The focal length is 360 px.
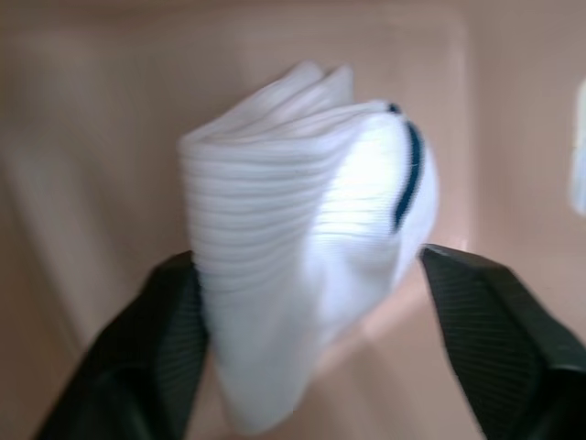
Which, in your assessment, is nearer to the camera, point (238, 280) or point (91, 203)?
point (238, 280)

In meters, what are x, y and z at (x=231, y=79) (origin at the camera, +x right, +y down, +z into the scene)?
(-0.021, -0.048, 0.122)

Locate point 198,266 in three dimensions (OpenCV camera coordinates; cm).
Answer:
(-1.9, 1.0, 7.4)

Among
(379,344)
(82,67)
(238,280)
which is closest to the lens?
(238,280)

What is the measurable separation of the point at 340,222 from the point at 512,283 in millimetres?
47

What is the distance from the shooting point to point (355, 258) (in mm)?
112

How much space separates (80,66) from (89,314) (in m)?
0.08

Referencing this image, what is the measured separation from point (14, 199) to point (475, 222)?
0.717 ft

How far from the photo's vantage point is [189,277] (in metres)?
0.07

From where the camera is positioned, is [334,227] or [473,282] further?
[334,227]

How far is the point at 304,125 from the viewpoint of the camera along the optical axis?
9.7 cm

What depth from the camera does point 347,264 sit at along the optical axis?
0.364 ft

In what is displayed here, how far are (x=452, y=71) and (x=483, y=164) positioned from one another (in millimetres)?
55

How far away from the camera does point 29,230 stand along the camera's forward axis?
0.10 metres

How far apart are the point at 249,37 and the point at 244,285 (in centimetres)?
9.1

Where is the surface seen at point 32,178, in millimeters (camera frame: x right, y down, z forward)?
(-75, -12, 102)

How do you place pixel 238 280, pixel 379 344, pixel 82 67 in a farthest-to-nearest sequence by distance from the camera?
pixel 379 344
pixel 82 67
pixel 238 280

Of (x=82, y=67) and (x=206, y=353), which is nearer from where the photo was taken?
(x=206, y=353)

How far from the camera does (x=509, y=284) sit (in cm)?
7.1

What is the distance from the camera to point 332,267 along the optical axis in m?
0.11

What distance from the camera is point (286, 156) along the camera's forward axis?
77 mm

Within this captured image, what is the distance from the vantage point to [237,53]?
0.12 metres

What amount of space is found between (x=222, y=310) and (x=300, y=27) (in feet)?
0.36
